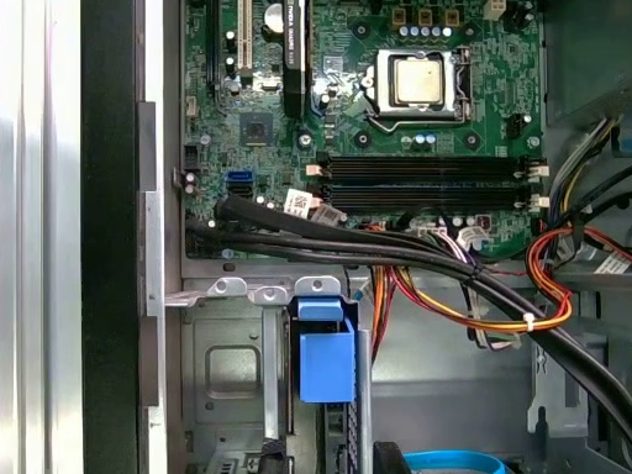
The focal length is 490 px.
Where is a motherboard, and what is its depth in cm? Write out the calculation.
Location: (358, 95)
Edges: (184, 110), (540, 110)
Size in the image = 540 - 184 = 356 px
Physical size ≈ 24.2 cm
Distance = focal length × physical size / size in the image = 490 × 24.2 / 356 = 33.3 cm
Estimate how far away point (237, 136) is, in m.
0.32
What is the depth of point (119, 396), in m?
0.16
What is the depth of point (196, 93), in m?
0.32
